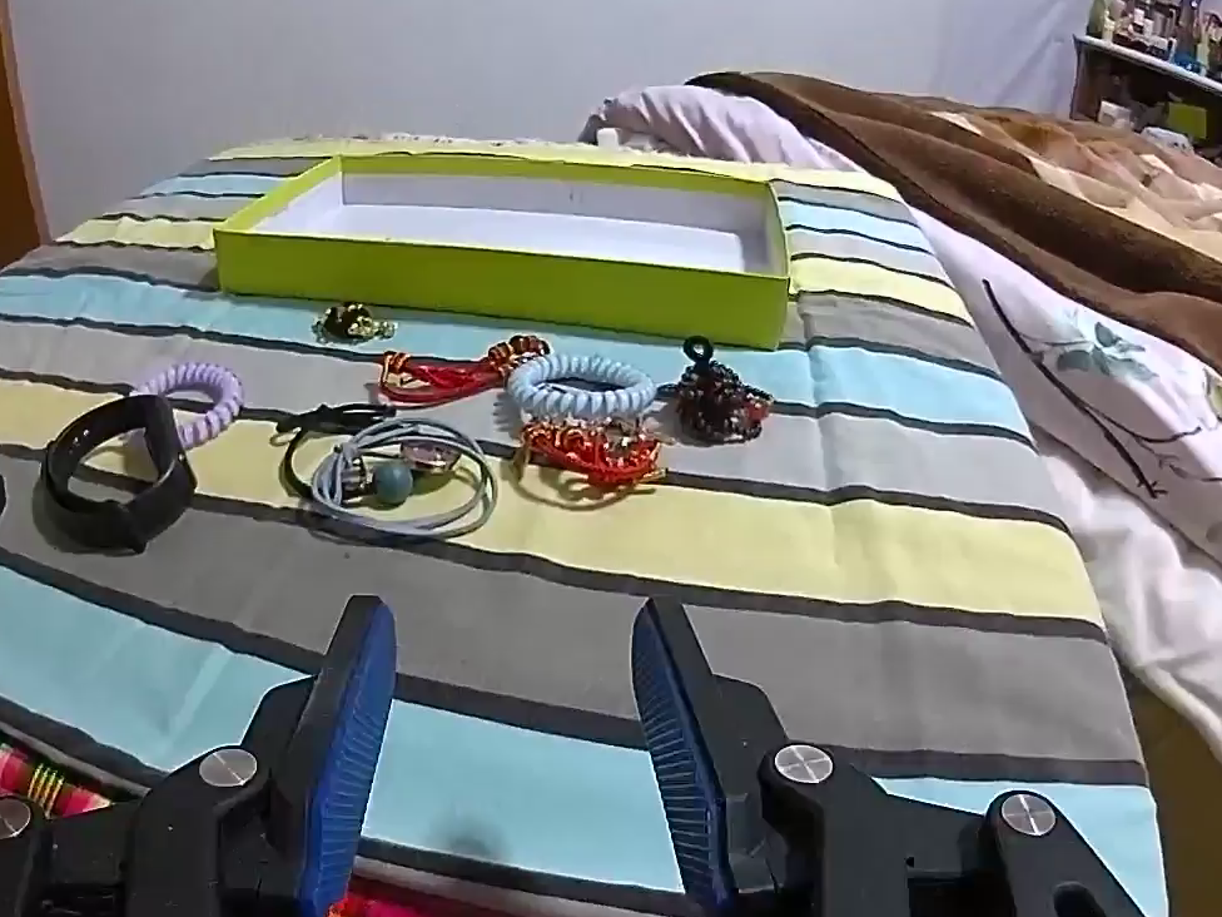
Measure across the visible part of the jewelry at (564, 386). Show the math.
Physical size ≈ 5.5 cm
Edge pixels: (507, 385), (656, 390)
Size in pixels = √((656 − 507)² + (390 − 385)²) = 149 px
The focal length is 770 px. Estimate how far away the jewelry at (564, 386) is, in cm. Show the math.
Distance from the camera = focal length × physical size / size in pixels = 770 × 5.5 / 149 = 28.4 cm
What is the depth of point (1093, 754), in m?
0.15
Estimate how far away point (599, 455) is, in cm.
25.0
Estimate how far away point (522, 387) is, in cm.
28.0
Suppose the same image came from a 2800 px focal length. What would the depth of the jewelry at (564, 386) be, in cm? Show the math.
Distance from the camera = focal length × physical size / size in pixels = 2800 × 5.5 / 149 = 103.4 cm
